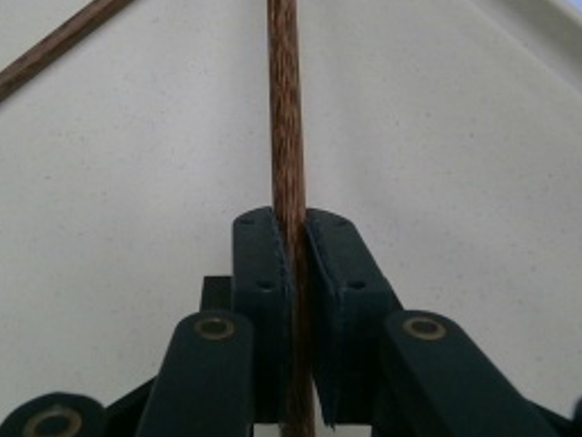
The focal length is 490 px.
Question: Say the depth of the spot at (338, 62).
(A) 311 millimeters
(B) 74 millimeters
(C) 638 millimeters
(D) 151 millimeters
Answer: D

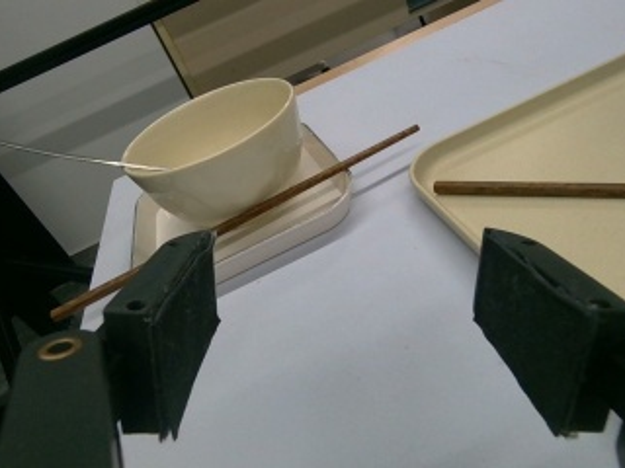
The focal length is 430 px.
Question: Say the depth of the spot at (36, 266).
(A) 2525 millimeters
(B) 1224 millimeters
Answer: B

